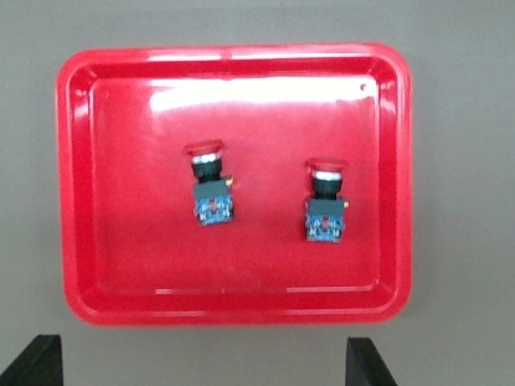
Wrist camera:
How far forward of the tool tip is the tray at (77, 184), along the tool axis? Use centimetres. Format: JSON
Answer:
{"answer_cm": 30.1}
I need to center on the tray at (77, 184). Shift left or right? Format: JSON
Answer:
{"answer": "left"}
